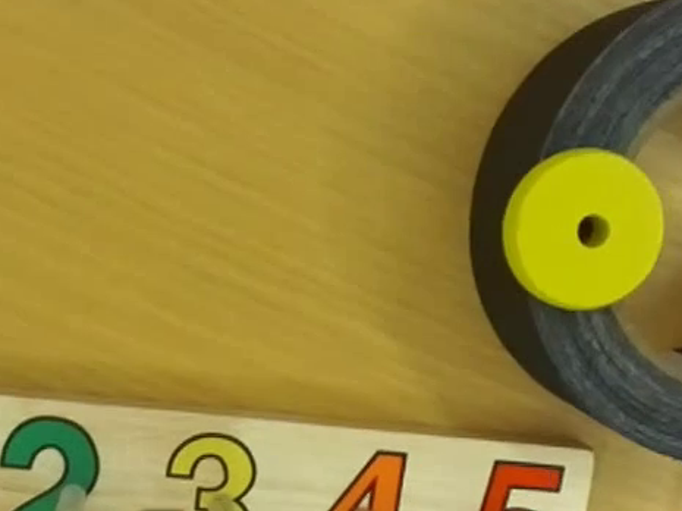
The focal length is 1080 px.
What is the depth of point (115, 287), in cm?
29.8
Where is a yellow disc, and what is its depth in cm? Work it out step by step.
Pixel: (585, 200)
Edge pixels: (583, 149), (583, 309)
Span in the image = 309 - 149 = 160 px
Physical span ~ 3.6 cm
Depth = focal length * physical span / span in the image = 1080 * 3.6 / 160 = 24.3 cm
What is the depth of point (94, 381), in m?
0.304
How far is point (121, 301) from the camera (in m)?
0.299
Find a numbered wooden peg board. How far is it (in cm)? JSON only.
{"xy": [6, 450], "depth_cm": 29.8}
